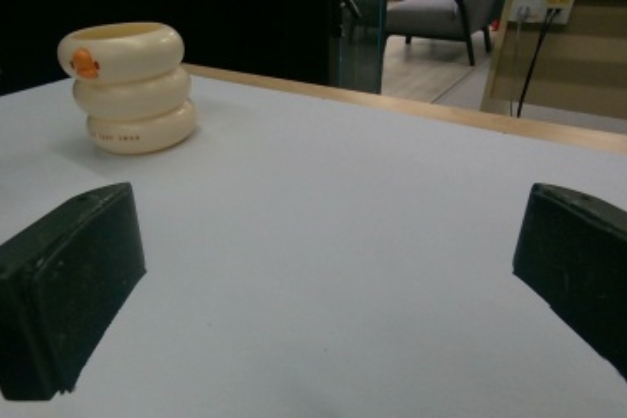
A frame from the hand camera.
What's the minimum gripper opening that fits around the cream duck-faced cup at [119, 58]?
3.8 inches
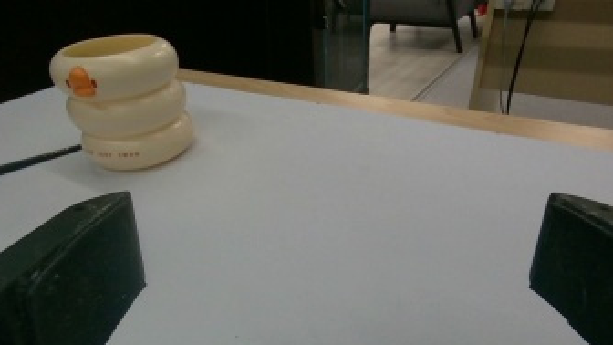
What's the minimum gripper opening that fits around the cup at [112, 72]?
3.8 inches
